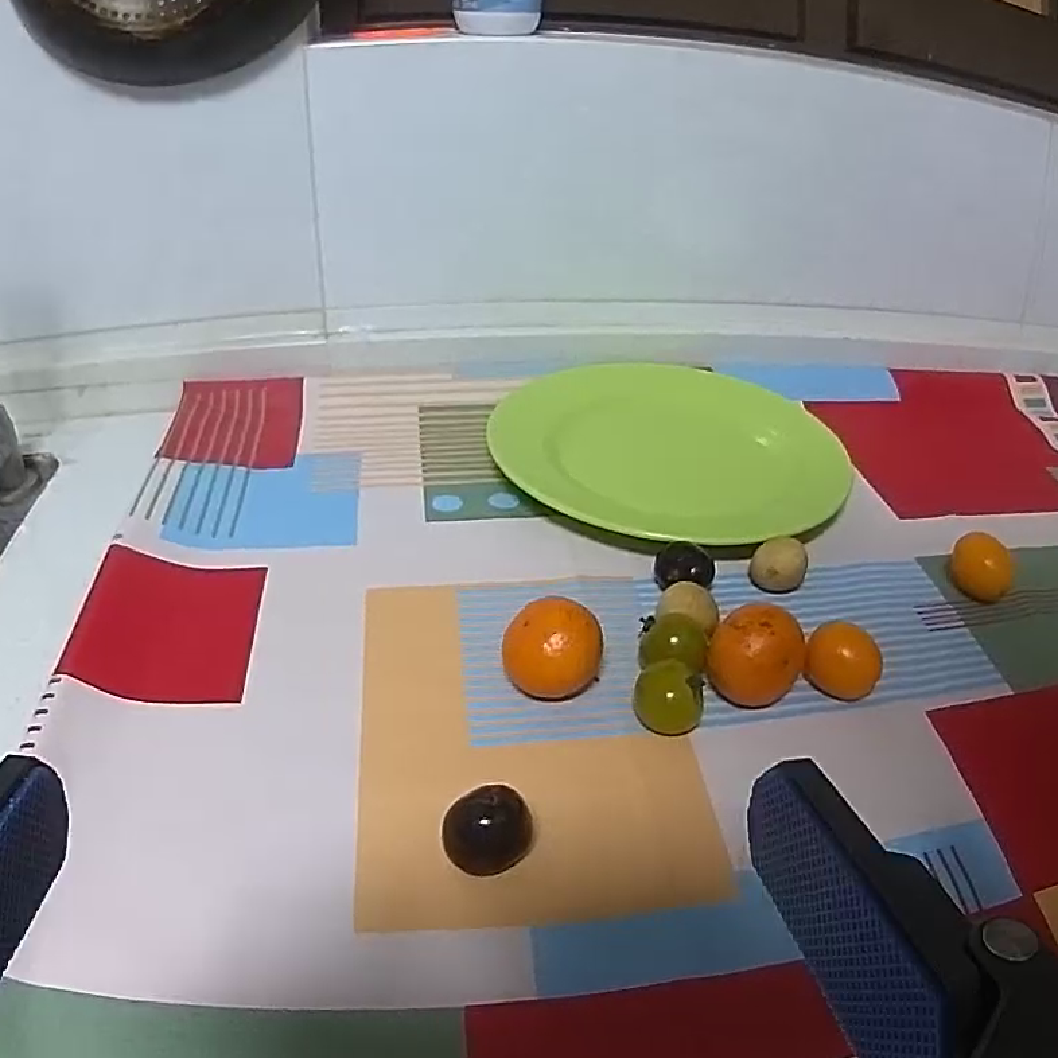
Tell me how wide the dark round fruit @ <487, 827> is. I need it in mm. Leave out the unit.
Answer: 30
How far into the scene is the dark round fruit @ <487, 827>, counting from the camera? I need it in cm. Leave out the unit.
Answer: 25.0
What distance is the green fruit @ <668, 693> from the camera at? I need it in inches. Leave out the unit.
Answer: 11.6
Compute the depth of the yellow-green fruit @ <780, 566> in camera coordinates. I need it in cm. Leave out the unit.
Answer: 36.3
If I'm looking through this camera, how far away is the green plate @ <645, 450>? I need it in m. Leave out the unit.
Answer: 0.487
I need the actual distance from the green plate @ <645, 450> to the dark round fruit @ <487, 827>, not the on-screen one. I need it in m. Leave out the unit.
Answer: 0.301
